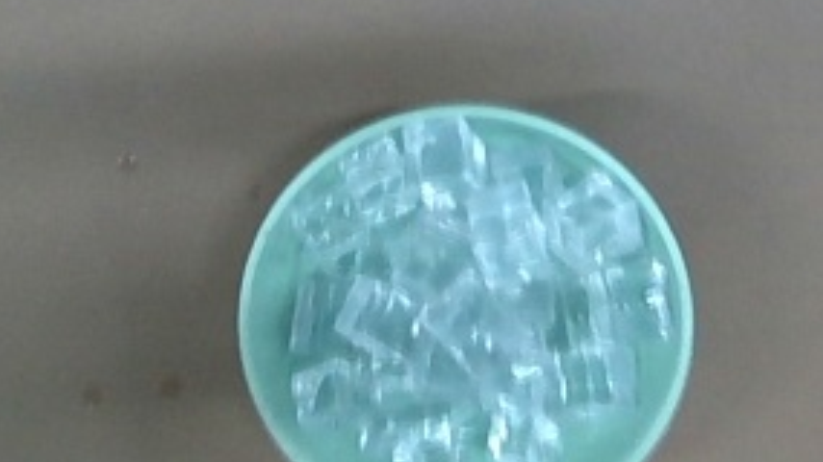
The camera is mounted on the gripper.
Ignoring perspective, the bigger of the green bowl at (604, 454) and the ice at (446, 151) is the green bowl.
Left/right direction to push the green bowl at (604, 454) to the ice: left.
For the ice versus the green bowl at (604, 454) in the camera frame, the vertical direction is up.
